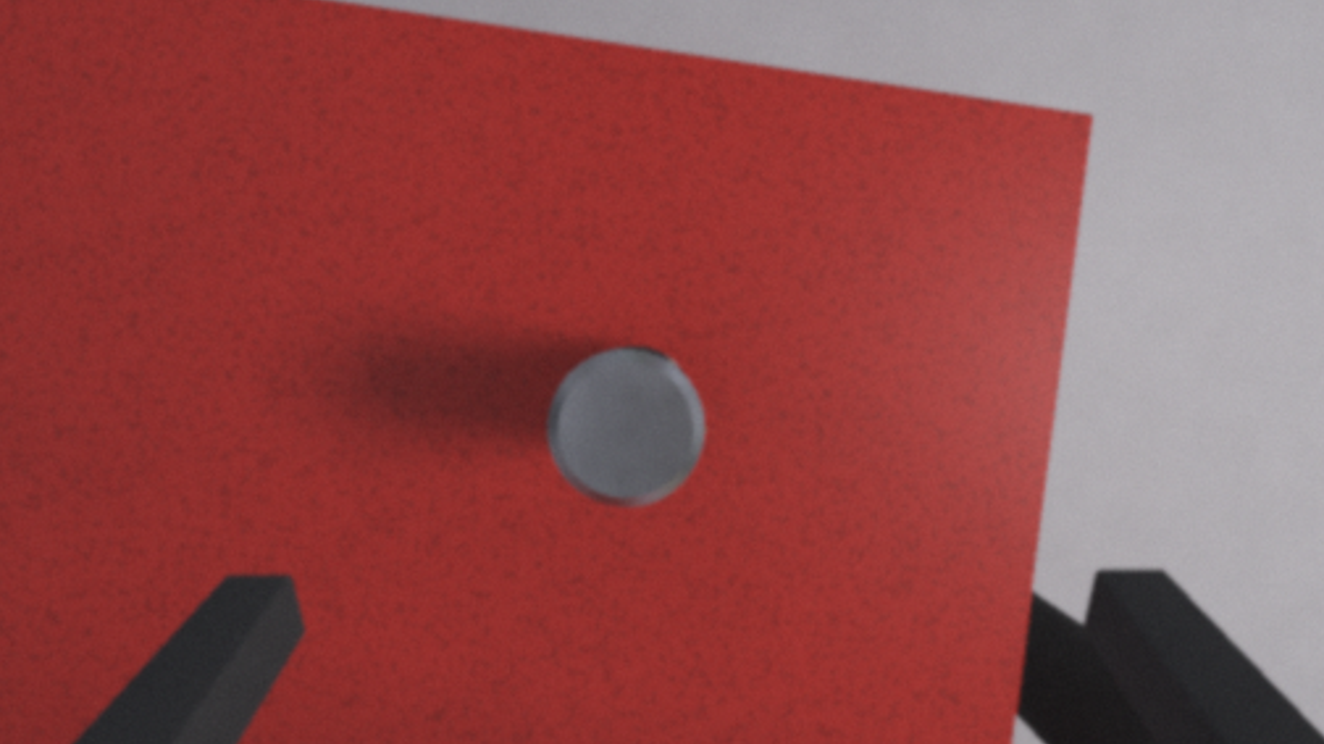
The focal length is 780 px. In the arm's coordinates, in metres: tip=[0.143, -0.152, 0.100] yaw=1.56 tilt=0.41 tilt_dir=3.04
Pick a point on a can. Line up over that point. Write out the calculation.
Can: pixel (626, 427)
Where the gripper would land: (669, 436)
Gap right in the image: about -0.014 m
Gap up in the image: about 0.003 m
Image right, in the arm's axes = (cos(yaw), sin(yaw)) = (cos(1.56), sin(1.56)) = (0.011, 1.000)
Image up, in the arm's axes = (-sin(yaw), cos(yaw)) = (-1.000, 0.011)
Move = gap right * image right + gap up * image up = -0.014 * (0.011, 1.000) + 0.003 * (-1.000, 0.011) = (-0.003, -0.014) m
New position = tip + move = (0.143, -0.152) + (-0.003, -0.014) = (0.140, -0.166) m
Length of the move = sqrt((-0.003)^2 + (-0.014)^2) = 0.014 m
Lined up before moving (within 0.02 m)? 0.014 < 0.02, so yes
